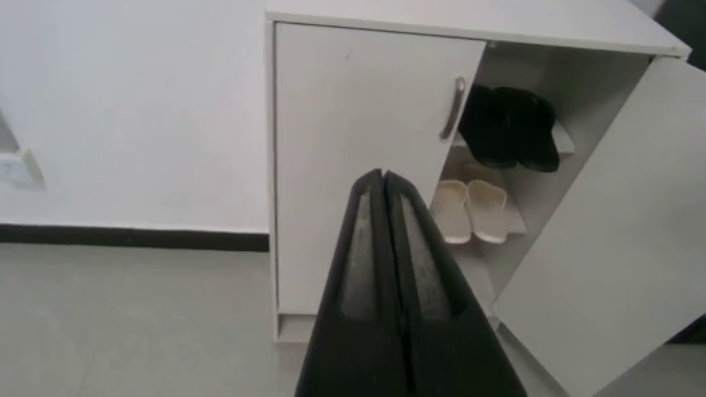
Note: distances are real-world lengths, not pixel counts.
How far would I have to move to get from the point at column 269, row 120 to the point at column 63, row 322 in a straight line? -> about 65.6 centimetres
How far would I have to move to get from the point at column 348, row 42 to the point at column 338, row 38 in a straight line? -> about 0.9 centimetres
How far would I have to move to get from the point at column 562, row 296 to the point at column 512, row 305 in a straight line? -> about 11.0 centimetres
